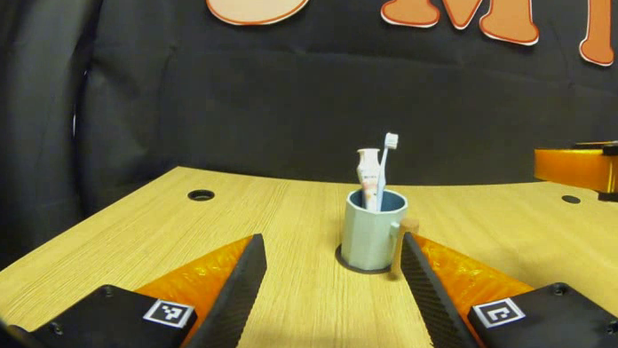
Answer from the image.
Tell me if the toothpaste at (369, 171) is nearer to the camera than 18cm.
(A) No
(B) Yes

(A)

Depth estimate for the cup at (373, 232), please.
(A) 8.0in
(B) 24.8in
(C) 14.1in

(C)

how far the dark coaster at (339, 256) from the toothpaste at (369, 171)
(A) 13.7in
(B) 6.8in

(B)

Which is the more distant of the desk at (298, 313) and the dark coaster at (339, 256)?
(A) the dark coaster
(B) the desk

(A)

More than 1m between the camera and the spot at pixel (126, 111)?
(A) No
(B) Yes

(A)

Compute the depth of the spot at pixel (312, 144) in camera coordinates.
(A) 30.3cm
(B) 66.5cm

(B)

